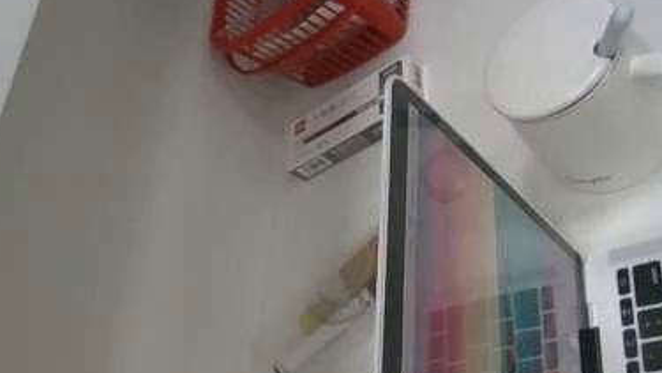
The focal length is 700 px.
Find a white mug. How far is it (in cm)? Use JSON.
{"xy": [604, 121], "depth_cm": 38.1}
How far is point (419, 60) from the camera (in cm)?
62.0
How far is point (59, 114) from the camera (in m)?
0.544
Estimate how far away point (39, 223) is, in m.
0.511
